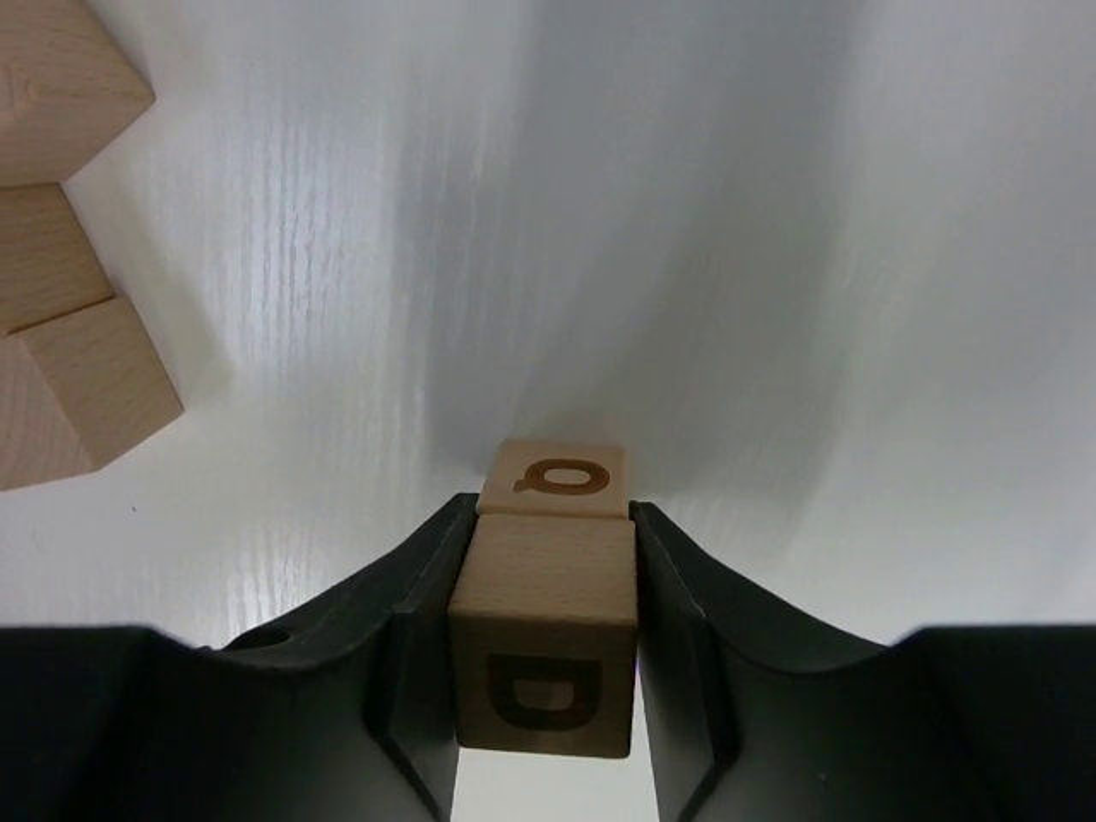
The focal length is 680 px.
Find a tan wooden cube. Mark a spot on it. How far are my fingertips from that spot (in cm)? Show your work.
Where the fingertips would meet: at (547, 517), depth ≈ 14.9 cm
Tan wooden cube: at (542, 607), depth ≈ 10.5 cm
Forward = object depth − fingertip depth = 10.5 − 14.9 = -4.4 cm
Right of the fingertips ≈ 0.0 cm
Down from the fingertips ≈ 0.8 cm
Distance = √(forward² + right² + down²) = √((-4.4)² + 0.0² + 0.8²) = 4.5 cm
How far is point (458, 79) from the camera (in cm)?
12.6
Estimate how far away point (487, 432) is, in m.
0.155
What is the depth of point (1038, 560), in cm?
15.5
